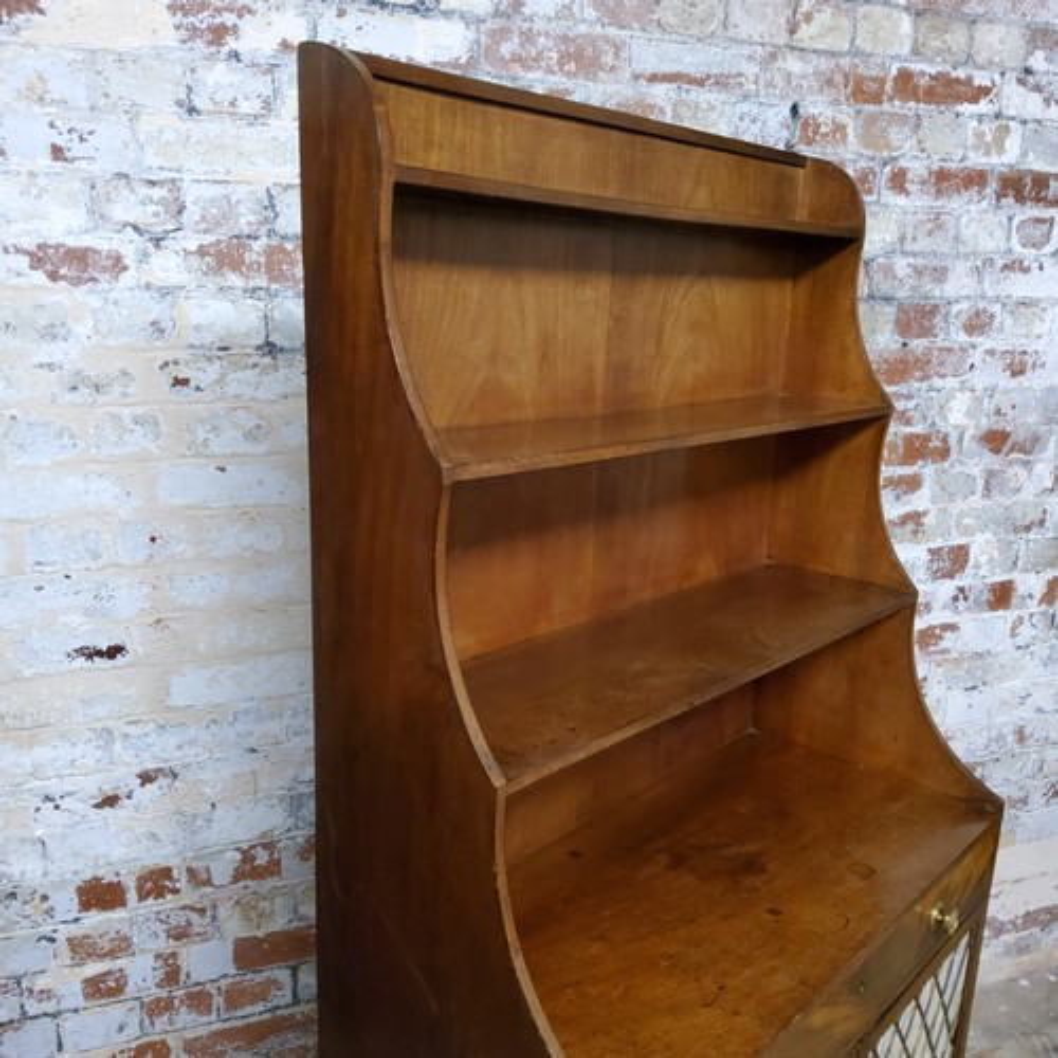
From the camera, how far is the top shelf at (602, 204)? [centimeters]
201cm
